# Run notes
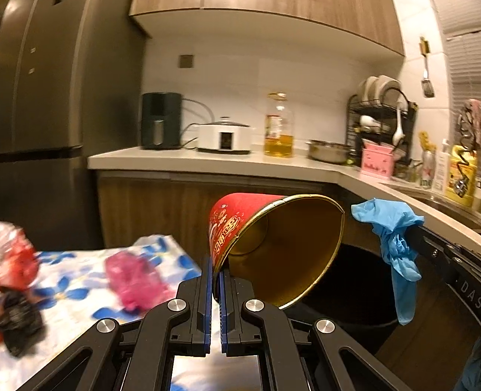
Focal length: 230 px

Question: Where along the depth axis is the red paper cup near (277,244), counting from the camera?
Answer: That's 162 mm.

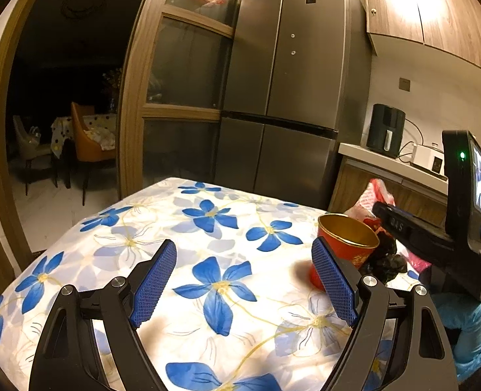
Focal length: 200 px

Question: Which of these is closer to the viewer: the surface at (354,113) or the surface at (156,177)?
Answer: The surface at (354,113) is nearer.

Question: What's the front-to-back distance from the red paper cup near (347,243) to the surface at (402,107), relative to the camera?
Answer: It's 741 mm farther away.

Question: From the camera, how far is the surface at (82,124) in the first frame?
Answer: About 668 mm.

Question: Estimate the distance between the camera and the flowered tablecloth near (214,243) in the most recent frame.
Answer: Close to 277 mm.

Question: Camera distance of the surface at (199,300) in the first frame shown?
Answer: Looks like 83 mm.

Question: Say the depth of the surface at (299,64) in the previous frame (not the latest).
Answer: It's 1219 mm away.

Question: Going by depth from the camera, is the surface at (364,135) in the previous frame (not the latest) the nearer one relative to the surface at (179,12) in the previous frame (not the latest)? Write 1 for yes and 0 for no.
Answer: 0

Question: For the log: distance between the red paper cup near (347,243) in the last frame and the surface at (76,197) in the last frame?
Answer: 2113 mm

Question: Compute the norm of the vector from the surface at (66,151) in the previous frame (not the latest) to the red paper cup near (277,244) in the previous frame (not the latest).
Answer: About 820 mm, straight-line.

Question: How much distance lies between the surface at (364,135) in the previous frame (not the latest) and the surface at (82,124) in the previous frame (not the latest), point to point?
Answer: approx 1408 mm

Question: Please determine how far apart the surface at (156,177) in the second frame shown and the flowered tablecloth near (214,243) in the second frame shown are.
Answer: It's about 948 mm.

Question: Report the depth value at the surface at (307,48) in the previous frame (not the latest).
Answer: Close to 1186 mm.

